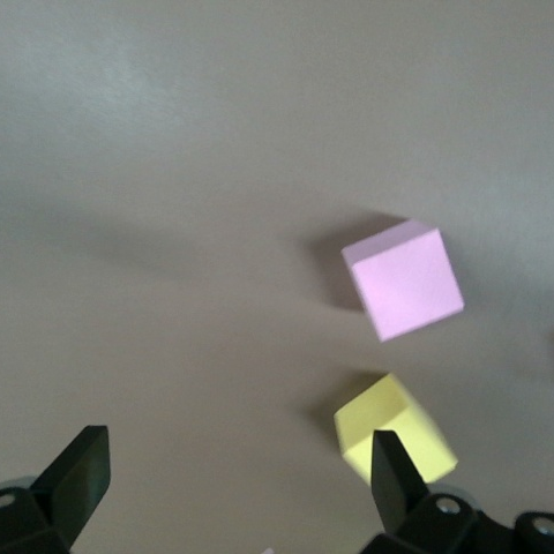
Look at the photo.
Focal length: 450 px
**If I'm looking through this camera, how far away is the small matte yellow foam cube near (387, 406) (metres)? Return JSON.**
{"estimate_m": 0.347}

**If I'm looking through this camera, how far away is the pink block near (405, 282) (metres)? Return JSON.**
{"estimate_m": 0.300}

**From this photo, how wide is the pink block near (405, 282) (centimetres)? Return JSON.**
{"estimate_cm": 6.2}

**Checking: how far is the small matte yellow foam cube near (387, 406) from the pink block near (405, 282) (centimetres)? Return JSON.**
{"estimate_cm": 10.8}

